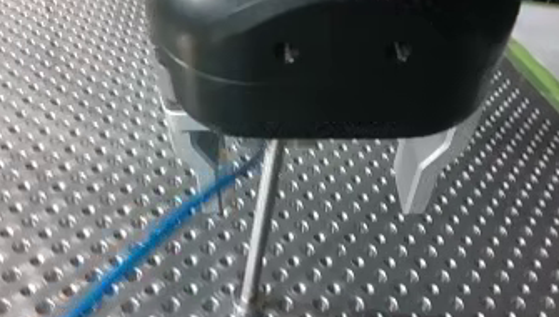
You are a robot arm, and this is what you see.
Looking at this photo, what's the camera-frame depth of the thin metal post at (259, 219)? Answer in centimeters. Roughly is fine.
23 centimeters
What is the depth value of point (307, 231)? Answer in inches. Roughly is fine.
13 inches
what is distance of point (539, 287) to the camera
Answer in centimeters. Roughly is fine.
31 centimeters
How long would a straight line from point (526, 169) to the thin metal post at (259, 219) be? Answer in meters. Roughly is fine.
0.29 meters
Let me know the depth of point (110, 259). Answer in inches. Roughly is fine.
11 inches
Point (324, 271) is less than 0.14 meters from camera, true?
nope
